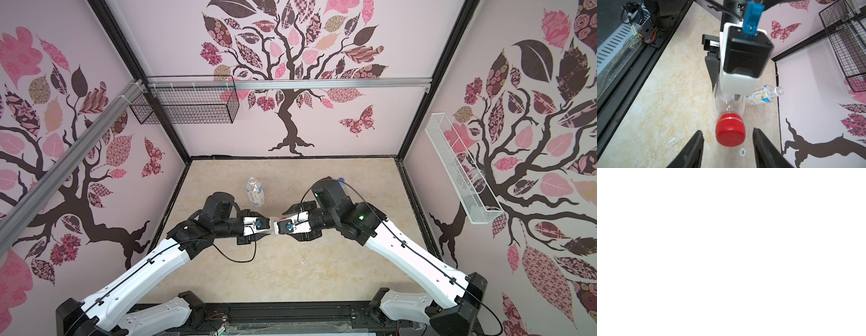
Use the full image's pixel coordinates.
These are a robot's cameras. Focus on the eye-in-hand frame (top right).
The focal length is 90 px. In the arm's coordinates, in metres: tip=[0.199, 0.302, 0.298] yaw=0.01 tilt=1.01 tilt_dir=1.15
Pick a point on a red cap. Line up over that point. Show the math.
Red cap: pixel (730, 133)
Where the gripper would land: (728, 134)
Gap right in the image ~ -0.001 m
Gap up in the image ~ 0.000 m
Image right, in the arm's axes = (cos(yaw), sin(yaw)) = (cos(0.01), sin(0.01)) = (1.000, 0.010)
Image up, in the arm's axes = (-sin(yaw), cos(yaw)) = (-0.010, 1.000)
Move = gap right * image right + gap up * image up = -0.001 * (1.000, 0.010) + 0.000 * (-0.010, 1.000) = (-0.001, 0.000) m
Target = tip + move = (0.199, 0.302) + (-0.001, 0.000) = (0.198, 0.302) m
Length of the move = sqrt((-0.001)**2 + 0.000**2) = 0.001 m
Lined up before the move (within 0.02 m)? 0.001 < 0.02, so yes
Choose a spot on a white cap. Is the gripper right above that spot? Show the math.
White cap: pixel (742, 152)
Where the gripper would land: (728, 134)
Gap right in the image ~ 0.254 m
Gap up in the image ~ -0.090 m
Image right, in the arm's axes = (cos(yaw), sin(yaw)) = (cos(0.01), sin(0.01)) = (1.000, 0.010)
Image up, in the arm's axes = (-sin(yaw), cos(yaw)) = (-0.010, 1.000)
Move = gap right * image right + gap up * image up = 0.254 * (1.000, 0.010) + (-0.090) * (-0.010, 1.000) = (0.255, -0.087) m
Target = tip + move = (0.199, 0.302) + (0.255, -0.087) = (0.454, 0.215) m
Length of the move = sqrt(0.255**2 + (-0.087)**2) = 0.269 m
Lined up (within 0.02 m)? 0.269 >= 0.02, so no
